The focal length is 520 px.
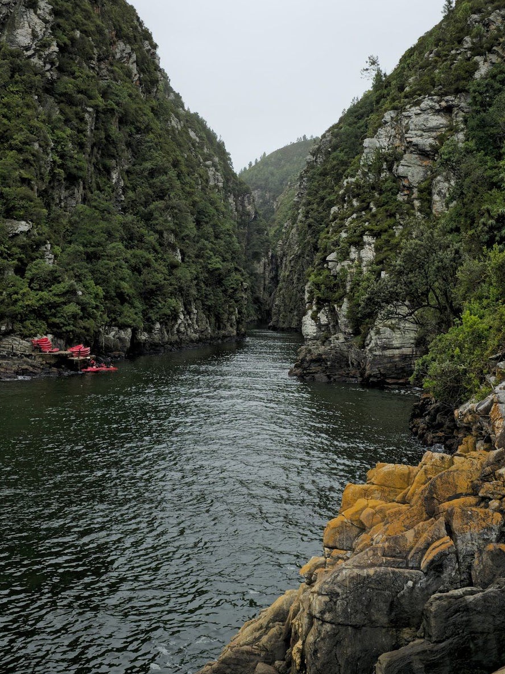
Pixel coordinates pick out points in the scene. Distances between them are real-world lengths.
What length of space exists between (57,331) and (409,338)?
4209 cm

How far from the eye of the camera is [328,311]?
238 ft

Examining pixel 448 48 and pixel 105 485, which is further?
pixel 448 48

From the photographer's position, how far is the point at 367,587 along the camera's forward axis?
38.0 ft

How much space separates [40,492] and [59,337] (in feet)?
141

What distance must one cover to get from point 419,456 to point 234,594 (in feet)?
54.9

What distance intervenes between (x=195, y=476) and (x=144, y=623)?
12.4m

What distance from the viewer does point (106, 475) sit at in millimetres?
28307

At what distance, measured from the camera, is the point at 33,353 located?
61.0 meters

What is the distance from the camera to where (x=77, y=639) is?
1540cm

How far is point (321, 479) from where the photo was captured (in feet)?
92.1

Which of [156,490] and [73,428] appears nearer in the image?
[156,490]

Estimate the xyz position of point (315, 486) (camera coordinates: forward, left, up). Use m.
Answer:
(27.09, -3.22, -7.55)

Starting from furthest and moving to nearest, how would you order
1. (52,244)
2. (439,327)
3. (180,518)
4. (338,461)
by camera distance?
(52,244) → (439,327) → (338,461) → (180,518)

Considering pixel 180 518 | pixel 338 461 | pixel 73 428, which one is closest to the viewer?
pixel 180 518

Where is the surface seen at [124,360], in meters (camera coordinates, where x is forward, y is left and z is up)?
(74.57, 18.09, -3.23)

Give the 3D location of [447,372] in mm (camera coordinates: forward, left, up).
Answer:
(33537, -12412, -2204)

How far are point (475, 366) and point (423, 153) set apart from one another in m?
48.6

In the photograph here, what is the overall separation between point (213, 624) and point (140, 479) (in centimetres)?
1260

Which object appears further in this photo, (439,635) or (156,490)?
(156,490)

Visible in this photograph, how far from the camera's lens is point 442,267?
144ft

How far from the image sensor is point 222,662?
42.8ft

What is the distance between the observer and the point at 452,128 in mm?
67087
